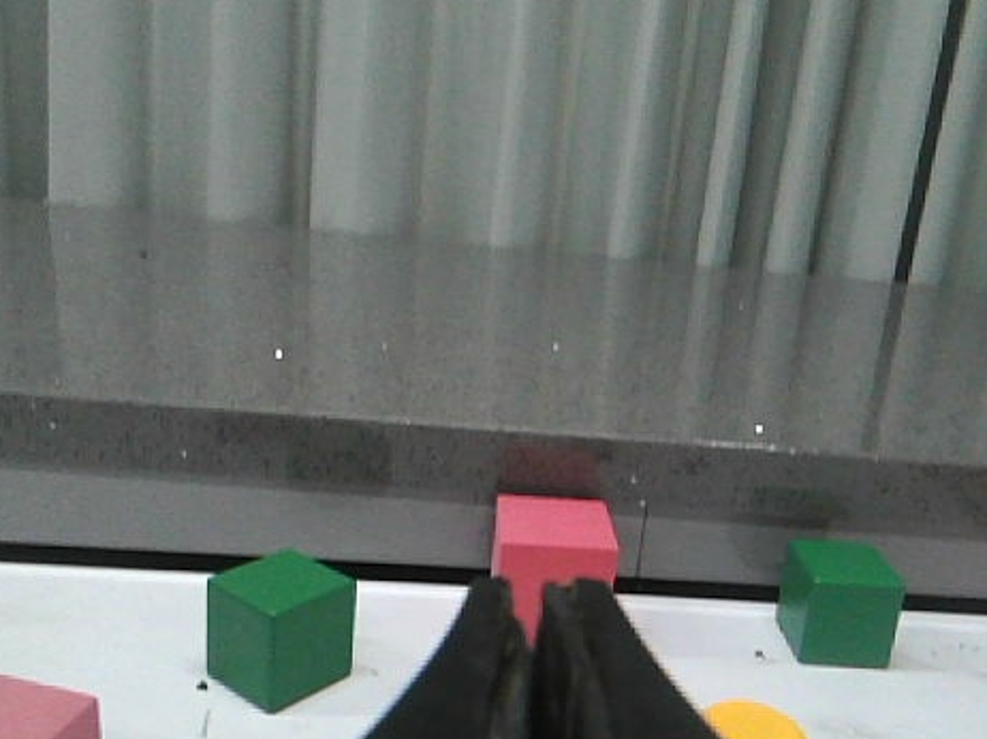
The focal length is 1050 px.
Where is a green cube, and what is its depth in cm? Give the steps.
Pixel: (280, 611)
Edge pixels: (281, 552), (281, 708)
Size in pixels = 708 - 552 = 156 px
Actual size: about 7.2 cm
Depth = focal length * actual size / size in pixels = 1050 * 7.2 / 156 = 48.5 cm
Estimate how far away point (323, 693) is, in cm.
48.0
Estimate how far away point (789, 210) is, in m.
1.197
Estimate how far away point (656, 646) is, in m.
0.551
